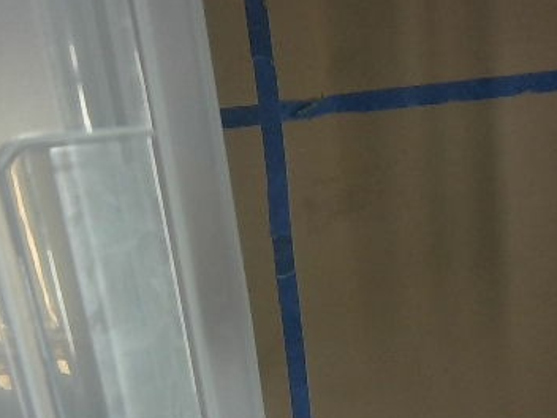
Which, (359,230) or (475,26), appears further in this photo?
(359,230)

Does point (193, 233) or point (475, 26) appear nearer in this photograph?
point (193, 233)

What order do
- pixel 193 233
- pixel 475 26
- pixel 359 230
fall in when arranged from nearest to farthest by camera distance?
pixel 193 233
pixel 475 26
pixel 359 230

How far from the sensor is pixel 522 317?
388 mm

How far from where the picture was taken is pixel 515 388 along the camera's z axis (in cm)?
40.1

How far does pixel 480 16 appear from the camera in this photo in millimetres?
337

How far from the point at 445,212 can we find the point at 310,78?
96 mm

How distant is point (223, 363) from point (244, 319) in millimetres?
13

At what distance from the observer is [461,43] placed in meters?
0.341

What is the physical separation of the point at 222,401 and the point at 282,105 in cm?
18.1

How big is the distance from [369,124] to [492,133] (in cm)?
6.0

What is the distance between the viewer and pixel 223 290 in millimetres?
194

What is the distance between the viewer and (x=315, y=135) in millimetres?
354

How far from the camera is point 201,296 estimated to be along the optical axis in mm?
194

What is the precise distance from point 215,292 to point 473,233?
21.2cm

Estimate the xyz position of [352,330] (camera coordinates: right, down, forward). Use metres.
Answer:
(0.039, 0.064, 0.388)

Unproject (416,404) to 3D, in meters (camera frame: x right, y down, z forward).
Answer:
(0.076, 0.107, 0.404)

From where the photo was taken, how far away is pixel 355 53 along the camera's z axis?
0.342 meters

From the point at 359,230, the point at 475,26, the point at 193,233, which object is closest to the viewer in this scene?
the point at 193,233

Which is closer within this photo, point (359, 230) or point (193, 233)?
point (193, 233)

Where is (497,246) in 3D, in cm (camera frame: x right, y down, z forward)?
(11.1, 1.9, 37.4)

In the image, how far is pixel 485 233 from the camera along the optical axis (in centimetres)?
37.2

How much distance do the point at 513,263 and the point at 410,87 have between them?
0.107 meters
